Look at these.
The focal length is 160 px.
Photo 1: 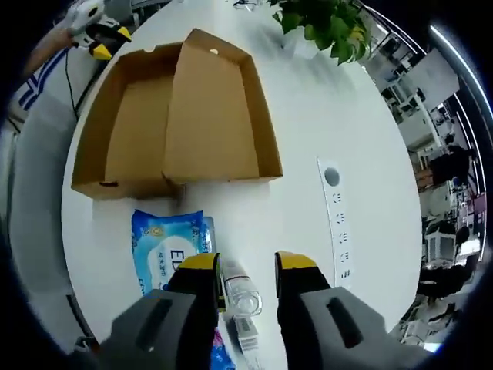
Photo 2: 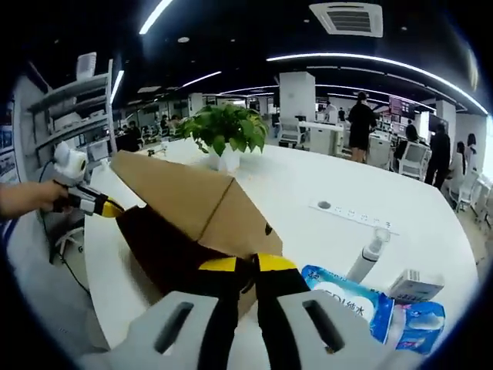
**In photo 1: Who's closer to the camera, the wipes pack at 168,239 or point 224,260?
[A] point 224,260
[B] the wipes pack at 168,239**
[B] the wipes pack at 168,239

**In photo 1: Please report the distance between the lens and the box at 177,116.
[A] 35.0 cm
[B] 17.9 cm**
[B] 17.9 cm

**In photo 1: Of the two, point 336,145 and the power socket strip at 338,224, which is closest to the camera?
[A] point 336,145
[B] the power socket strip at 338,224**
[B] the power socket strip at 338,224

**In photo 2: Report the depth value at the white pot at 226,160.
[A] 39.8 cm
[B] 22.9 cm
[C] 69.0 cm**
[C] 69.0 cm

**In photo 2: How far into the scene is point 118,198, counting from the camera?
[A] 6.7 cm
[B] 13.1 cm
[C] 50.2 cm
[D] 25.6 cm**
[C] 50.2 cm

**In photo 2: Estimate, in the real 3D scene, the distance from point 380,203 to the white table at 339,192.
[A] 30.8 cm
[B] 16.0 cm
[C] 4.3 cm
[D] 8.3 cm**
[B] 16.0 cm

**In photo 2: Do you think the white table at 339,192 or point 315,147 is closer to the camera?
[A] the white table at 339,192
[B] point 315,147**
[A] the white table at 339,192

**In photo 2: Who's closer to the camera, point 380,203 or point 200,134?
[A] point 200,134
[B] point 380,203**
[B] point 380,203

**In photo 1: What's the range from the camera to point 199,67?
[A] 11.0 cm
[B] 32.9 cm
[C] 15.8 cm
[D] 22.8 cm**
[D] 22.8 cm

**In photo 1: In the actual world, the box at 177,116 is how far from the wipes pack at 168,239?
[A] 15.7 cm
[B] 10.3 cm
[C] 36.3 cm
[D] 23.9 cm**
[A] 15.7 cm

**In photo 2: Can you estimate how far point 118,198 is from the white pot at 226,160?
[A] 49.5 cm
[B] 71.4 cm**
[A] 49.5 cm

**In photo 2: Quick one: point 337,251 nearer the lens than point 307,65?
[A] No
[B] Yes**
[B] Yes

